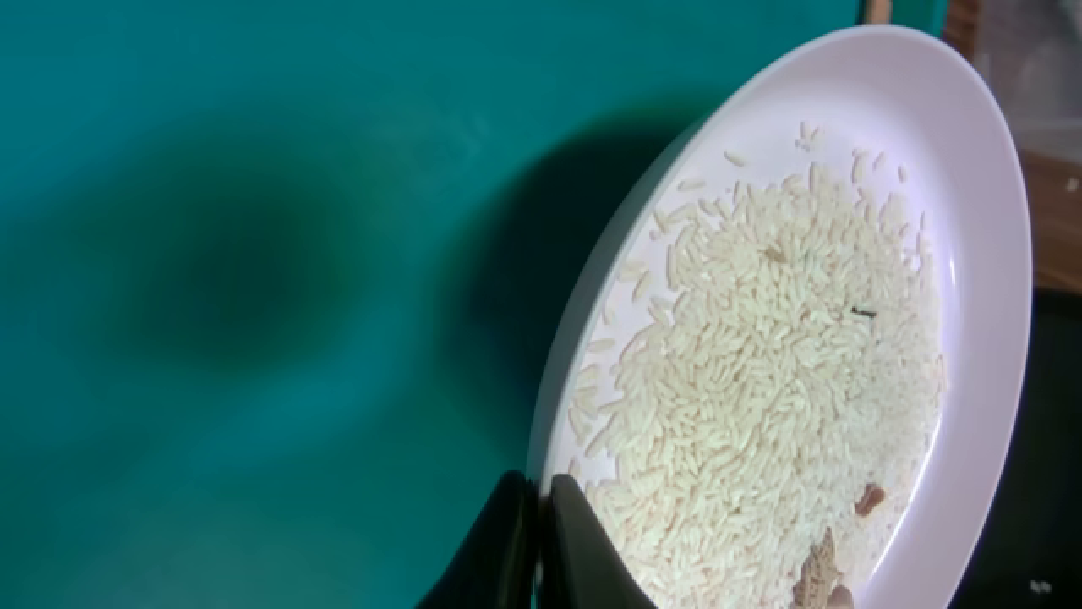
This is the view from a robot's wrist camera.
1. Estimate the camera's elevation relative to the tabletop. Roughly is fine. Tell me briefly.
The lens's height over the tabletop is 15 centimeters.
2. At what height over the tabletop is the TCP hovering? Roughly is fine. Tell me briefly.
The tool tip's height over the tabletop is 6 centimeters.
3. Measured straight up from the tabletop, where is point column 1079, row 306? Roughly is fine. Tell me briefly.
Relative to the tabletop, the height of point column 1079, row 306 is 0 centimeters.
